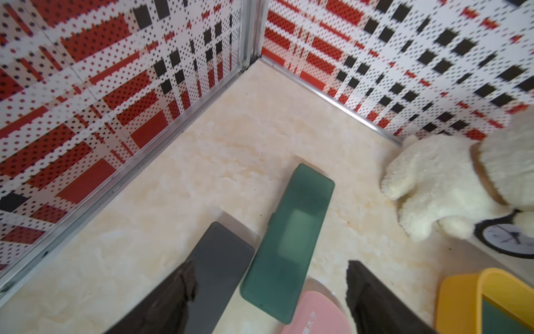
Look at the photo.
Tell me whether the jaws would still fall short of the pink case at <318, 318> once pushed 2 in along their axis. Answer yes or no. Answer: yes
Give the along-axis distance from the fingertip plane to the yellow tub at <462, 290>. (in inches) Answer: approx. 3.6 in
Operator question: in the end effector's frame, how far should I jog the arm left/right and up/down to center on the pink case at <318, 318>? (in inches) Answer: right 2.4 in, then down 7.0 in
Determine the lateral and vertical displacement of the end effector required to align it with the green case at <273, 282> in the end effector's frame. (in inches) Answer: right 0.2 in, then down 5.6 in
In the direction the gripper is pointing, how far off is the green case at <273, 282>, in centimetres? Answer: approx. 8.5 cm
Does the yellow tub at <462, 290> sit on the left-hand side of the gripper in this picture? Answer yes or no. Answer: no
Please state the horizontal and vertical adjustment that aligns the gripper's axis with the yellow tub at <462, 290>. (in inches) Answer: right 10.2 in, then down 6.5 in
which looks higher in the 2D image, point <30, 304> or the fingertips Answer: the fingertips
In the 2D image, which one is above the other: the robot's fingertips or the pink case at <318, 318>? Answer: the robot's fingertips
